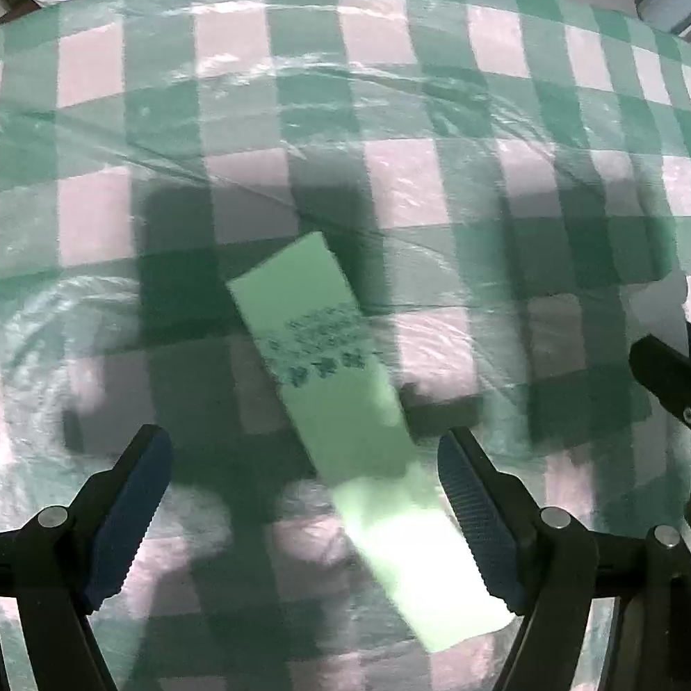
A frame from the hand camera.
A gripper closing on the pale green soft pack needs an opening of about 3.5 centimeters.
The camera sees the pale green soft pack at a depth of 14.1 centimeters.
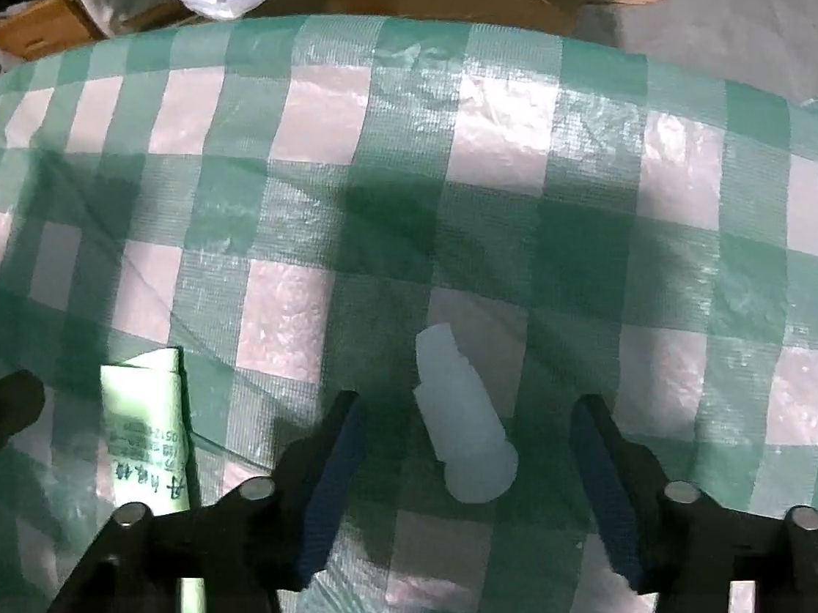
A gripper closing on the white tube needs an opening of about 2.1 centimeters.
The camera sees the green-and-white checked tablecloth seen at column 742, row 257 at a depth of 13.1 centimeters.
